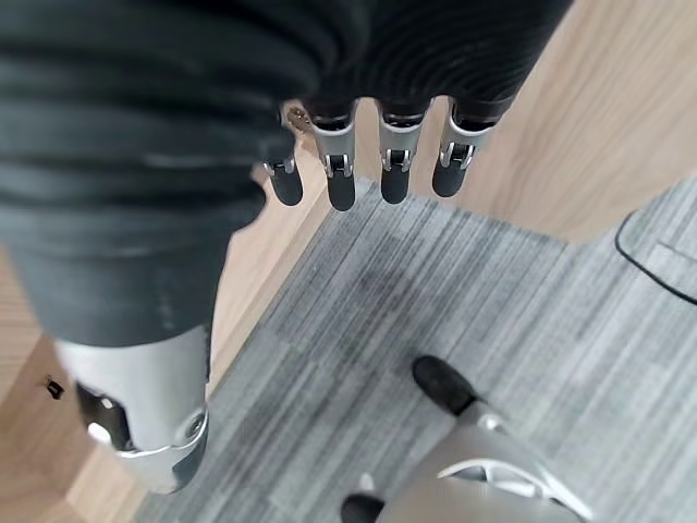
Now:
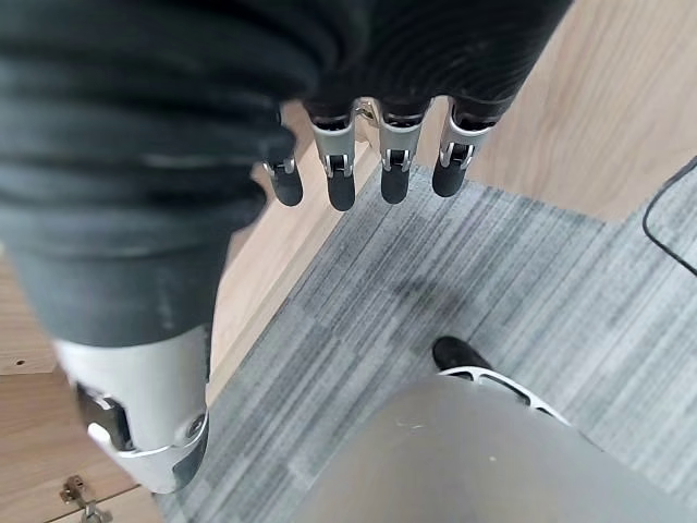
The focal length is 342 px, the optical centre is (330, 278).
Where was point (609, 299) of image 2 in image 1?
[575, 313]
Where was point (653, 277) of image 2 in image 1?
[614, 291]
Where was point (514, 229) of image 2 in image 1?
[485, 248]
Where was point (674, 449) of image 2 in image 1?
[640, 453]
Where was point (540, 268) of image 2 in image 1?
[511, 285]
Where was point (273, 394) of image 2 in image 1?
[250, 426]
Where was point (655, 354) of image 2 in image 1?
[618, 364]
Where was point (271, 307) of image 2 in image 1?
[244, 334]
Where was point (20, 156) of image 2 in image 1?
on the gripper
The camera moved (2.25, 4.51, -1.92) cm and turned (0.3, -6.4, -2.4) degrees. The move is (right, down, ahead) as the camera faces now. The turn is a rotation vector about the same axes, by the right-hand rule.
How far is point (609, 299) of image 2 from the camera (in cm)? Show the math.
In image 1: (575, 313)
Lens distortion: small
Without the rotation = (575, 313) rotated by (-0.3, 6.4, 2.4) degrees = (636, 330)
Parallax in y = 330 − 299 = 31 px
Pixels from centre = 330 − 278 = 52 px
Depth = (focal length × move down − pixels from centre × move ahead) / parallax = (342 × 4.51 − 52 × (-1.92)) / 31 = (1542.42 − (-99.84)) / 31 = 1642.26 / 31 = 53.0 cm
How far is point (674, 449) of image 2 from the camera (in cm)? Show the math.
In image 1: (640, 453)
Lens distortion: too large to triangulate
Estimated depth ≈ 46.8 cm
